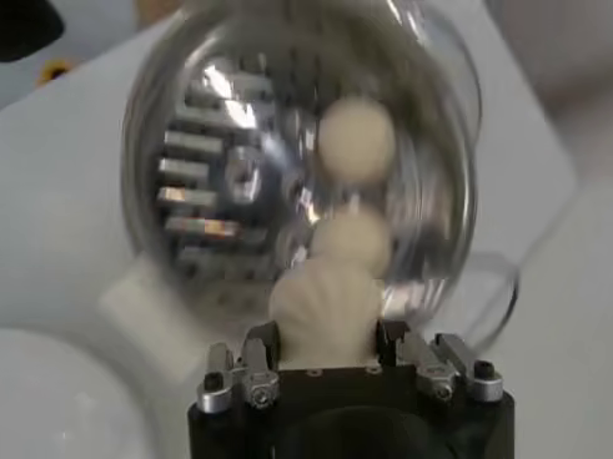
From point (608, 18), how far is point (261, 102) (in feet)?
3.09

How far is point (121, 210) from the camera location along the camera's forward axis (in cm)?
45.9

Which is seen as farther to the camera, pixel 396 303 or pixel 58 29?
pixel 58 29

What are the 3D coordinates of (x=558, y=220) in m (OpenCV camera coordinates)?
(0.439, -0.016, 0.710)

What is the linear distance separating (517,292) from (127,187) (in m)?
0.58

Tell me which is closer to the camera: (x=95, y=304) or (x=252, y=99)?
(x=252, y=99)

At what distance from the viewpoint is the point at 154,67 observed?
289 mm

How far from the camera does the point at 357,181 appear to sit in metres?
0.37

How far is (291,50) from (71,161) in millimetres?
263

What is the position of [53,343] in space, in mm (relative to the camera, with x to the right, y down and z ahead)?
(-252, 113, 404)

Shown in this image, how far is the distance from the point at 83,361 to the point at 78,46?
76.9cm

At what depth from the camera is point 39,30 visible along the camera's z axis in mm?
857

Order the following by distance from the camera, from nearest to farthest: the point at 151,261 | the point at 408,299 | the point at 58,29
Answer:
the point at 151,261 < the point at 408,299 < the point at 58,29

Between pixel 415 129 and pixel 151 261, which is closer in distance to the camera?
pixel 151 261

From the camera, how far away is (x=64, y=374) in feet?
1.35

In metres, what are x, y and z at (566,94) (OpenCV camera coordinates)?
(0.661, -0.344, 1.041)

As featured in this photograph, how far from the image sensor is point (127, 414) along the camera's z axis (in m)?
0.43

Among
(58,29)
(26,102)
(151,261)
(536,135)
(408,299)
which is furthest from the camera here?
(58,29)

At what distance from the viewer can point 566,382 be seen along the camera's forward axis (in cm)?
49.2

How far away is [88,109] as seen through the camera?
44.8cm

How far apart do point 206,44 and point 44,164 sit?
231mm

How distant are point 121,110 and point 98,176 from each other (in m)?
0.08

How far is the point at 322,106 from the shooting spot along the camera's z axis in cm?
38.4
